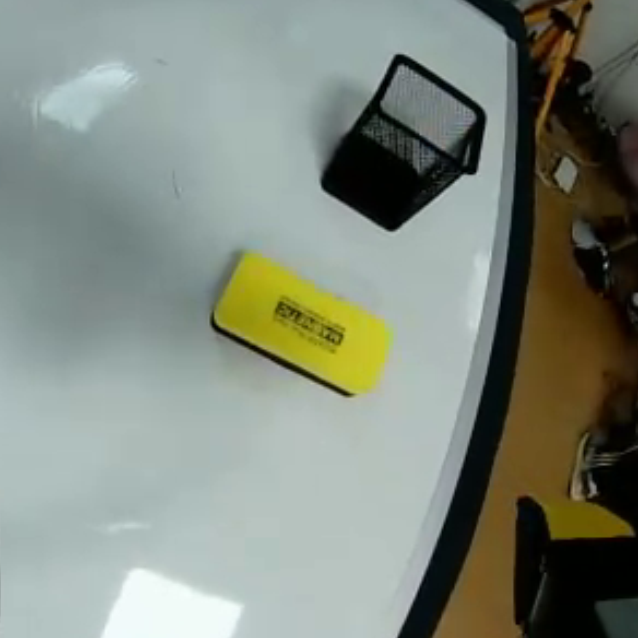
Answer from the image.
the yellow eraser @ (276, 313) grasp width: 5.2 centimetres
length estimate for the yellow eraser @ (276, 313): 10.8 centimetres
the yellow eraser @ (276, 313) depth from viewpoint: 27.3 centimetres
